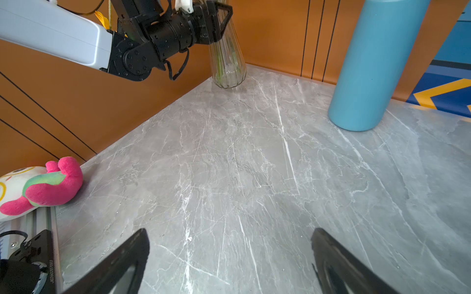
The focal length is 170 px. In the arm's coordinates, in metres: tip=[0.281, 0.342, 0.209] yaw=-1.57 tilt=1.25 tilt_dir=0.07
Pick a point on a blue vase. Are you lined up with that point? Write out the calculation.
Blue vase: at (390, 20)
Spot straight below the gripper: (257, 281)
Gap right in the picture ≈ 0.231 m
Gap up in the picture ≈ 0.238 m
Picture right, in the arm's axes = (cos(yaw), sin(yaw)) = (cos(-1.57), sin(-1.57)) = (0.001, -1.000)
Picture up, in the arm's axes = (-sin(yaw), cos(yaw)) = (1.000, 0.001)
Move = gap right × picture right + gap up × picture up = 0.231 × (0.001, -1.000) + 0.238 × (1.000, 0.001) = (0.238, -0.231) m
Goal = tip + move = (0.281, 0.342) + (0.238, -0.231) = (0.519, 0.111) m
Length of the move = √(0.238² + (-0.231)²) = 0.332 m
Lined up (within 0.02 m)? 0.332 ≥ 0.02, so no
